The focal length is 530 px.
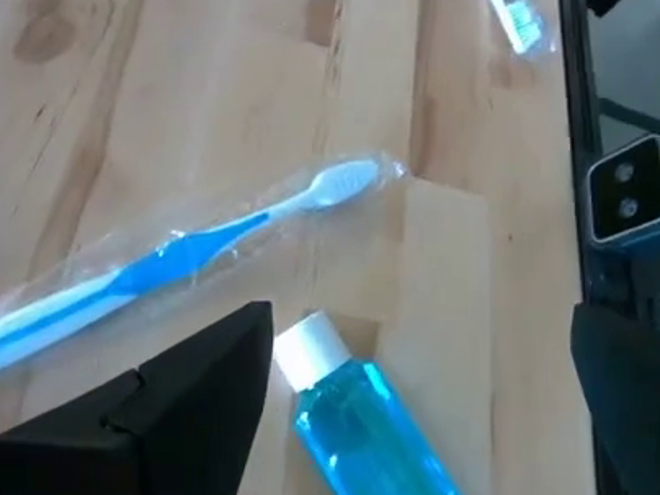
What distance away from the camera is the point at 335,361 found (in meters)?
0.18

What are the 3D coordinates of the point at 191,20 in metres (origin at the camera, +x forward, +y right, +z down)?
(0.233, -0.060, -0.099)

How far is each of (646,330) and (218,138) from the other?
17.5cm

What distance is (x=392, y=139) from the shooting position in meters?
0.24

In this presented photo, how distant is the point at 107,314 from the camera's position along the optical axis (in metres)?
0.18

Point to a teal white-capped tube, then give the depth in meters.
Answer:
(368, 441), 0.176 meters

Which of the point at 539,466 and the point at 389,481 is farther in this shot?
the point at 539,466

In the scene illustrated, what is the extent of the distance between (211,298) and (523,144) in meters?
0.18

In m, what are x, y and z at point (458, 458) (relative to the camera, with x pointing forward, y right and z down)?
(0.202, 0.050, 0.082)

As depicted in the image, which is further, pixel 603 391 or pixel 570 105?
pixel 570 105

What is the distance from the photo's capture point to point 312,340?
182 millimetres

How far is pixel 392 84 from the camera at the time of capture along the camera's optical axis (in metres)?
0.26

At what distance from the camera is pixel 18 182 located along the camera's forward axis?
7.47 inches

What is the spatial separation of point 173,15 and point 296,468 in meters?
0.19

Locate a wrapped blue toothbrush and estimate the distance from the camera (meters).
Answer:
(172,252), 0.185 meters

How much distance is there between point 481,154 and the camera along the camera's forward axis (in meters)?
0.26

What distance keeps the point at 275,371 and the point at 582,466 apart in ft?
0.45

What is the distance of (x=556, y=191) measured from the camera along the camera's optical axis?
263 mm

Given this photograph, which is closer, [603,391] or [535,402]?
[603,391]
